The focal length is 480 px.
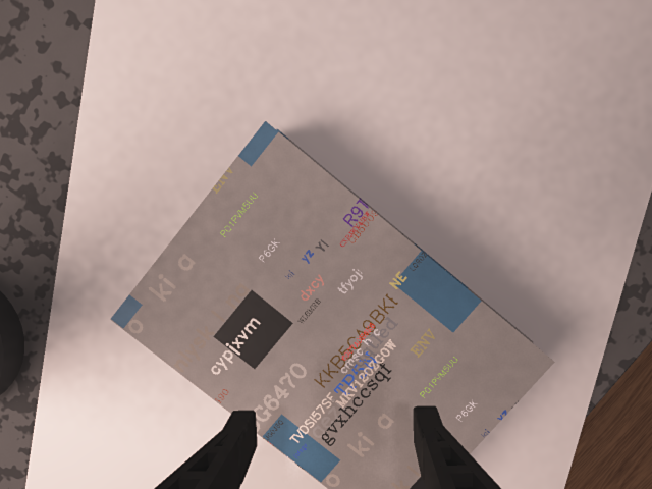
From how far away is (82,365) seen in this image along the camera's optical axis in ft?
1.01

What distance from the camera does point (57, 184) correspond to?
29.7cm

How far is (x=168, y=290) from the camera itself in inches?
10.35

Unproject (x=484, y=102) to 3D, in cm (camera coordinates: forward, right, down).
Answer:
(27.0, 9.2, -8.2)

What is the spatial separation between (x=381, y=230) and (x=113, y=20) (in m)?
0.20

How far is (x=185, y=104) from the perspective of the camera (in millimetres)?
284

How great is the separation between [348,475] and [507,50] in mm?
257

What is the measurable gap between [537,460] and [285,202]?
8.86 inches

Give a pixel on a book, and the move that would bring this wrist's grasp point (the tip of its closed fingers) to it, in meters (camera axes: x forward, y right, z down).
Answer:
(325, 323), offset (0.094, -0.003, -0.020)

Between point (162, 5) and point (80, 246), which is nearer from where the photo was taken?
point (162, 5)

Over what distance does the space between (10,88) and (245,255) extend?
6.89 inches

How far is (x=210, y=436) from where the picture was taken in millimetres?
308

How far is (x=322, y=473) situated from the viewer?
10.57 inches

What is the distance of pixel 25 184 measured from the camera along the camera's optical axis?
0.980 feet

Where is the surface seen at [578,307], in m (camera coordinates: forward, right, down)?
(0.279, 0.153, 0.038)

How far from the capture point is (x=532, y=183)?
0.27 m
